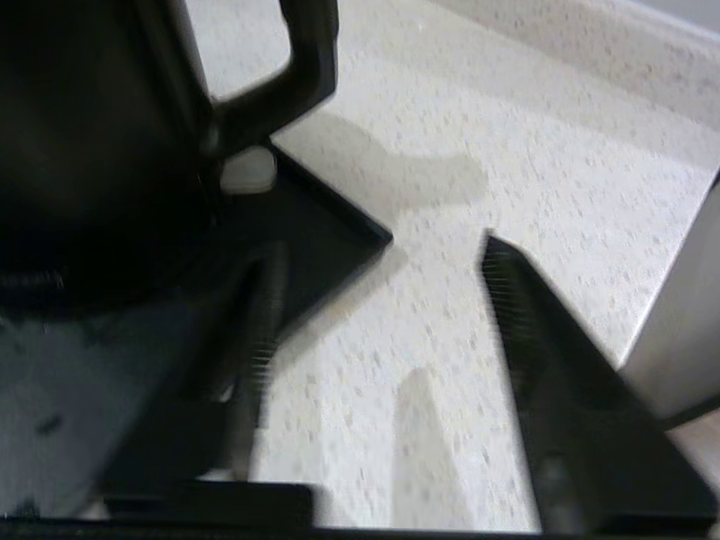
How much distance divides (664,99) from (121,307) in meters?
0.35

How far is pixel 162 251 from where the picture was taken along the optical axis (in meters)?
0.22

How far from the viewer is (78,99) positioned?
15.4 cm

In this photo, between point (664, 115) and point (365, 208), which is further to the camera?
point (664, 115)

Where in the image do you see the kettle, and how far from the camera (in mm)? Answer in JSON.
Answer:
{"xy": [35, 142], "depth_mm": 154}

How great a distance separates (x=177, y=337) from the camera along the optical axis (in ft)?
0.70

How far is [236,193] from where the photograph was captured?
25.7 cm

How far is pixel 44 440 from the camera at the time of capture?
7.29 inches

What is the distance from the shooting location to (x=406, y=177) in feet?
0.92

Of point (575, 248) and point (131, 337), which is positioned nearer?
point (131, 337)

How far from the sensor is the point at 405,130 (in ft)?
0.98

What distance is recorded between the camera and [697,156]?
0.31 m

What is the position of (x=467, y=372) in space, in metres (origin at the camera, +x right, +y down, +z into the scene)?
(0.047, 0.045, 0.213)

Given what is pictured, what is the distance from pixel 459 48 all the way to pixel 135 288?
27.9cm

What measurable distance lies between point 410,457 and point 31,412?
0.15 meters

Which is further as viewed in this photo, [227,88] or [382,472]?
[227,88]

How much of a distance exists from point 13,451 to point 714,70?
0.42 meters

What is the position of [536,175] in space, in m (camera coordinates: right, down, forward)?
(0.104, -0.056, 0.289)
